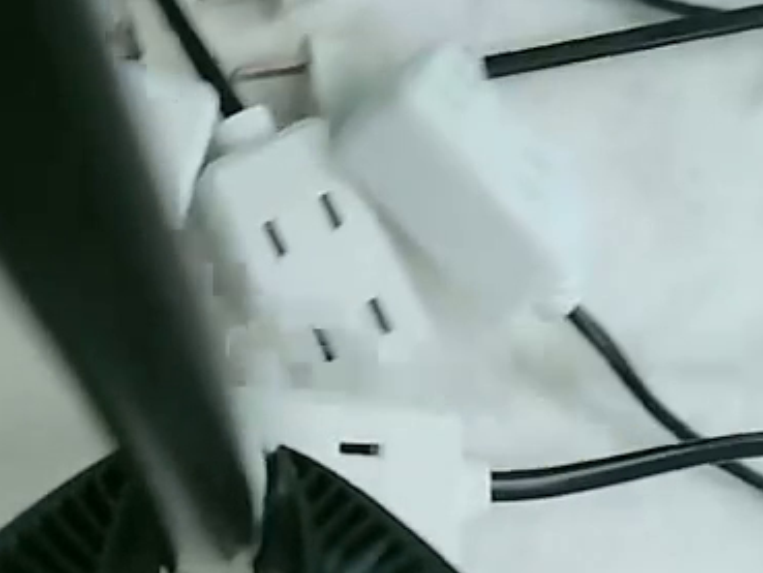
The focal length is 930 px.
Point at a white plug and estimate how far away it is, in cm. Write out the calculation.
Pixel: (437, 152)
Edges: (383, 91), (580, 292)
Size in the image = sqrt((580 - 383)^2 + (292 - 91)^2) = 281 px
Physical size: about 5.5 cm
Distance from the camera = focal length * physical size / size in the image = 930 * 5.5 / 281 = 18.2 cm
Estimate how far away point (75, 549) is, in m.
0.105
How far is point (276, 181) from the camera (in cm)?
18.0
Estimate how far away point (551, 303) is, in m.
0.183
